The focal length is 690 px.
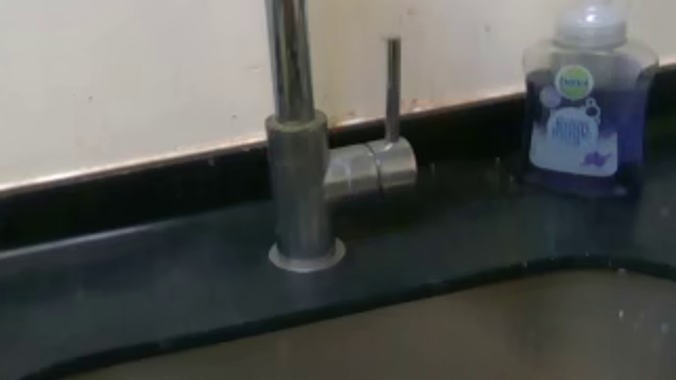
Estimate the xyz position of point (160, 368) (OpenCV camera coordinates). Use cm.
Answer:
(-10.0, 10.1, 37.9)

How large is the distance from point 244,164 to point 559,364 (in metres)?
0.25

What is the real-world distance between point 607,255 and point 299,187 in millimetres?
188

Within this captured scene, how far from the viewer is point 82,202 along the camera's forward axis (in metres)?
0.47

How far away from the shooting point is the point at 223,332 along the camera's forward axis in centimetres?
38.8

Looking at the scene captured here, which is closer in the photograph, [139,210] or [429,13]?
[139,210]

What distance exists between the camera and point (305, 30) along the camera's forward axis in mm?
401

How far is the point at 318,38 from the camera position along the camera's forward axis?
19.89 inches

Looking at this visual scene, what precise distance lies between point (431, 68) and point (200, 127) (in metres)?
0.18

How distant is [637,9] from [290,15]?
331 mm

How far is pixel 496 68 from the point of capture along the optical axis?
0.57 metres

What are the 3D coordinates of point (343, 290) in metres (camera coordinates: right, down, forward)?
(0.001, 0.060, 0.418)

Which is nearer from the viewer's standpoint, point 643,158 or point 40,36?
point 40,36

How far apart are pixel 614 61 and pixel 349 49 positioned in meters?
0.17

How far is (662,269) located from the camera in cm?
44.0

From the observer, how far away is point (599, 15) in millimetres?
489

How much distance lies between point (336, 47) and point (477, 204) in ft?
0.49

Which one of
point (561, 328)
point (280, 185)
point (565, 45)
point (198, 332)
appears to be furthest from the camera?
point (565, 45)

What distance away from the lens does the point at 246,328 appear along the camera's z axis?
0.39m

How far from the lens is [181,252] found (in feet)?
1.51

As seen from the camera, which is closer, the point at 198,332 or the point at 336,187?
the point at 198,332

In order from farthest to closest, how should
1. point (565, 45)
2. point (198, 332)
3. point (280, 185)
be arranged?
point (565, 45)
point (280, 185)
point (198, 332)

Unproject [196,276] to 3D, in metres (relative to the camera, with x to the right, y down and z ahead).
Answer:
(-0.092, 0.055, 0.435)
